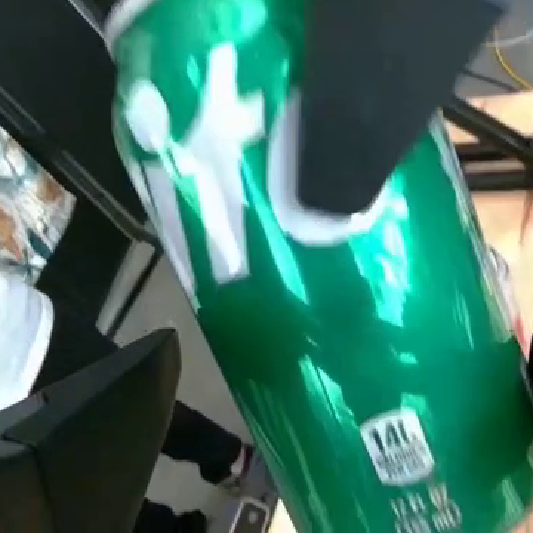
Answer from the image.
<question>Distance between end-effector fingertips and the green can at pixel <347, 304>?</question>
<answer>About 1.2 inches.</answer>
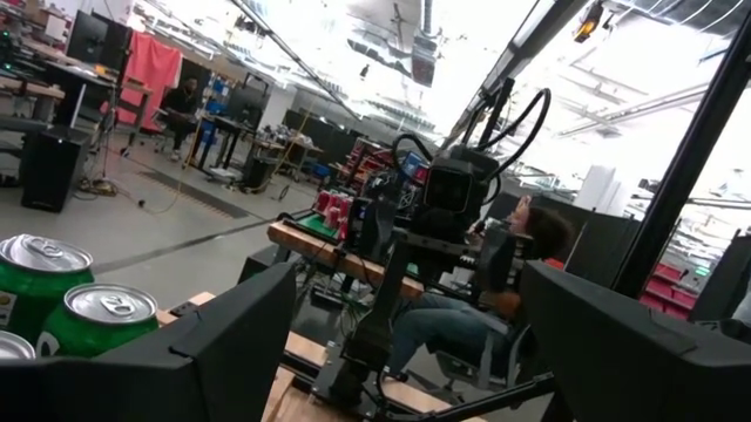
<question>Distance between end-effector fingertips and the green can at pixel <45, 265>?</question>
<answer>About 11.3 inches.</answer>
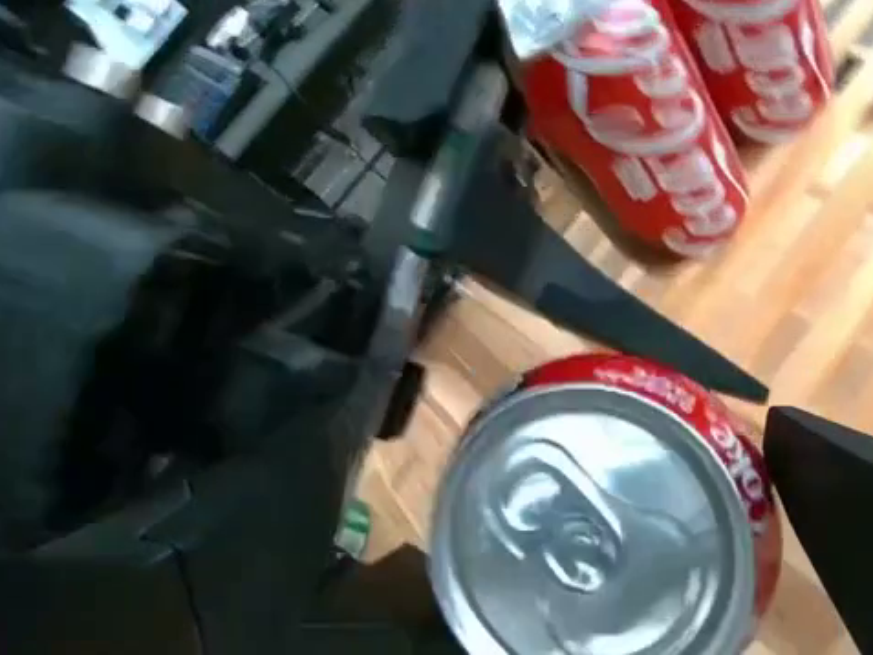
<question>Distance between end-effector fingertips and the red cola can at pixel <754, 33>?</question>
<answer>About 7.2 inches.</answer>
